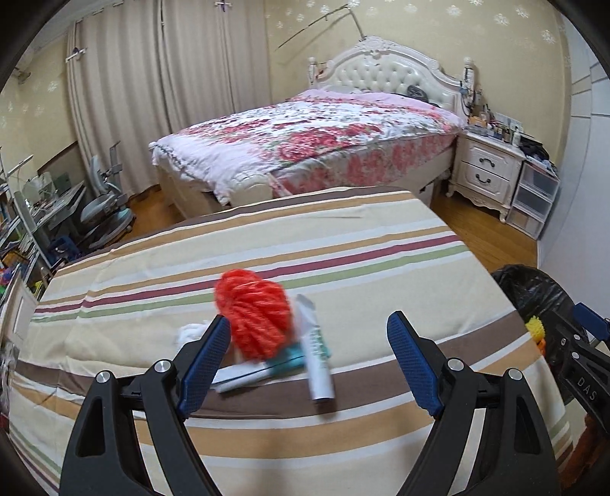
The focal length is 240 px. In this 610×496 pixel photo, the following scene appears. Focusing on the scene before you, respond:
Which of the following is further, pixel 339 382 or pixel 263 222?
pixel 263 222

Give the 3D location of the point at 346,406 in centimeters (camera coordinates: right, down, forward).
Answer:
(2.8, 10.8, 14.2)

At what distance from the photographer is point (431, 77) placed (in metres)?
1.373

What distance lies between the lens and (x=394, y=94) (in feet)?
4.943

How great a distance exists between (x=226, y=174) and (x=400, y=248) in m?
0.424

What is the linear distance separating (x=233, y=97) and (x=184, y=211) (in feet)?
6.093

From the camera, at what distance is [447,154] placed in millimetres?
1283

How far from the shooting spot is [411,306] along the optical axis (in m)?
0.198

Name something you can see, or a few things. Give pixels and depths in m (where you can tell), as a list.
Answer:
- white scrap (189, 332): 0.158 m
- orange foam net (254, 315)
- white nightstand (488, 172): 1.224 m
- white-teal packet (252, 372): 0.156 m
- white-green tube (317, 359): 0.155 m
- striped table (343, 237): 0.282 m

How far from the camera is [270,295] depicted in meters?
0.174

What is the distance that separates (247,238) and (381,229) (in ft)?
0.569

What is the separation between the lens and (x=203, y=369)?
7.7 cm

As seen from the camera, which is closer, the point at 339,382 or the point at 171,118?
the point at 339,382

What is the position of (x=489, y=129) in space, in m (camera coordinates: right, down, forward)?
(1.415, -0.996, 1.207)

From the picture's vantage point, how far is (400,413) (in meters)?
0.131

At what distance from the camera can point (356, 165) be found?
27.73 inches

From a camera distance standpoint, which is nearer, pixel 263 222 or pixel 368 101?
pixel 263 222

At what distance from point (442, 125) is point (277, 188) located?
1212 mm
